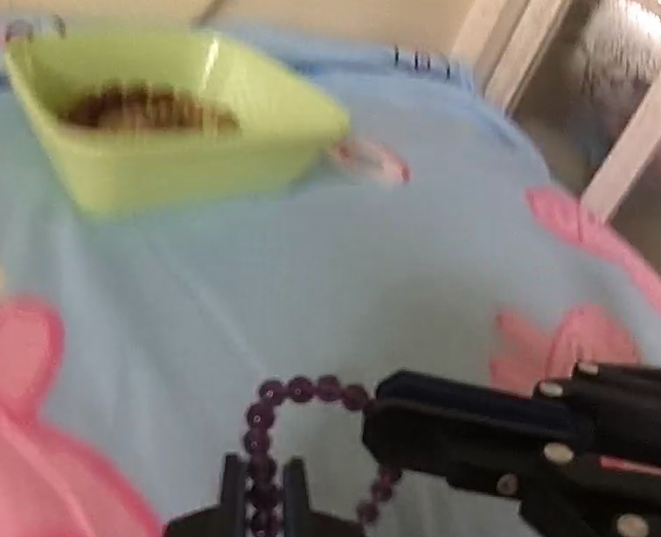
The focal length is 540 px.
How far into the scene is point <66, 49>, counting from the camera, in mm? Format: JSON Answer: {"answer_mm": 304}
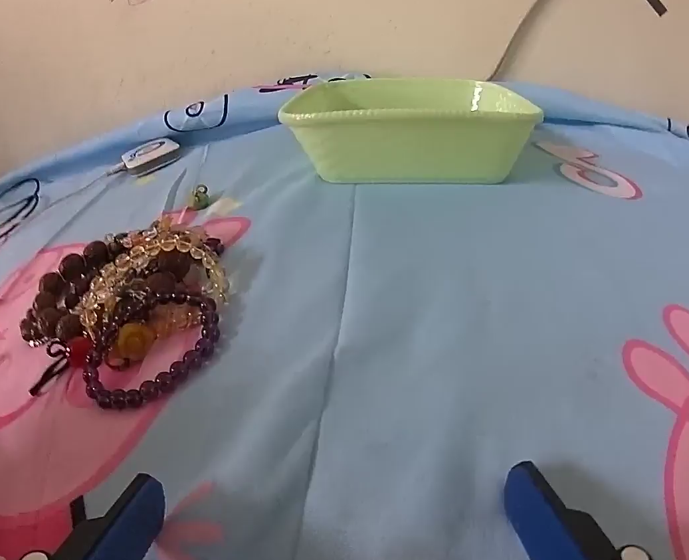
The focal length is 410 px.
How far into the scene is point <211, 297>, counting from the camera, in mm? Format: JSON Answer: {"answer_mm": 175}
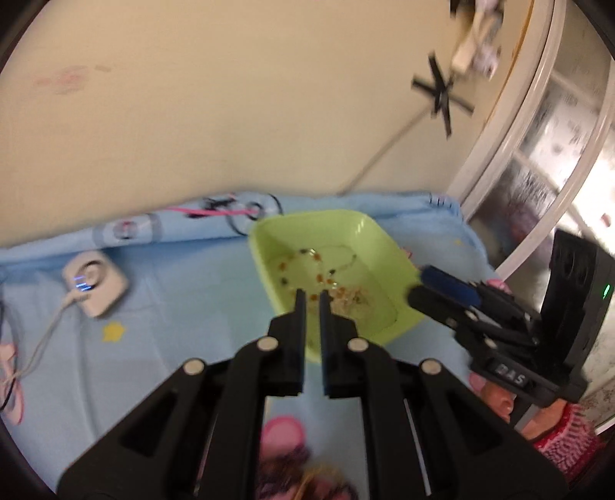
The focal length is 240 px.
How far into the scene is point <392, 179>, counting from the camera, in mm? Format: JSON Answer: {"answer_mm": 415}
